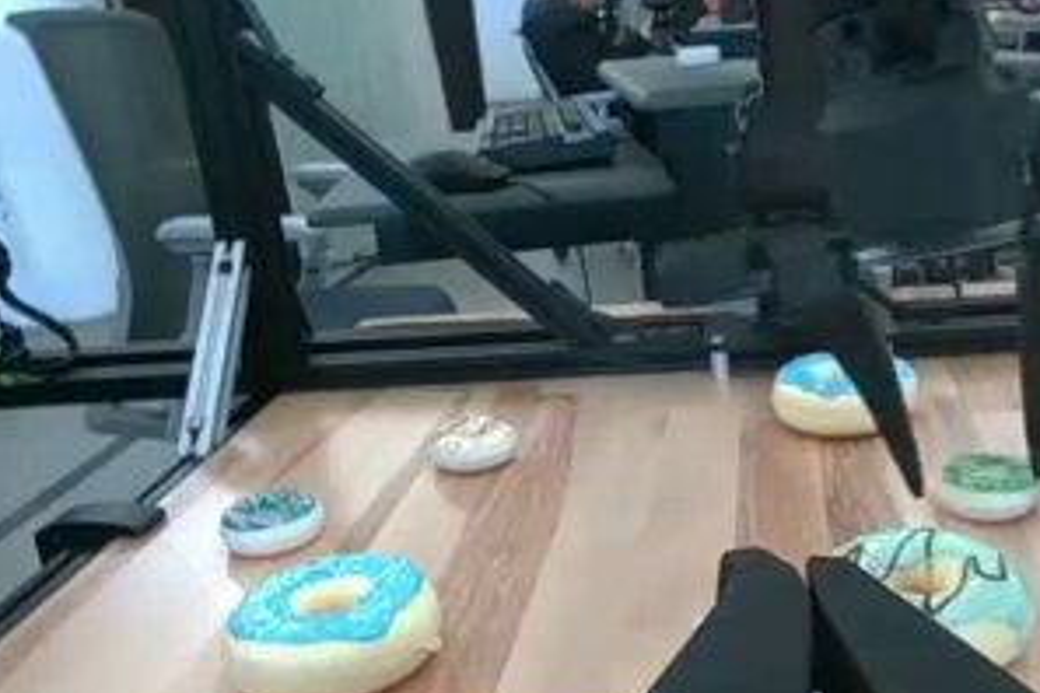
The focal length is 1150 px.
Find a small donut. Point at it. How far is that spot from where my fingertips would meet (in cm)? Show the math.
Where the fingertips would meet: pixel (803, 594), depth: about 10.9 cm
Small donut: pixel (274, 519), depth: about 54.2 cm
Ahead = object depth - fingertip depth = 54.2 - 10.9 = 43.3 cm
Right of the fingertips: about -21.0 cm
Down from the fingertips: about 3.8 cm
Straight-line distance = sqrt(ahead^2 + right^2 + down^2) = sqrt(43.3^2 + (-21.0)^2 + 3.8^2) = 48.3 cm
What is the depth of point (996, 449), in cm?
59.5
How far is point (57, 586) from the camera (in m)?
0.524
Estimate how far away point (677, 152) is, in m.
1.127
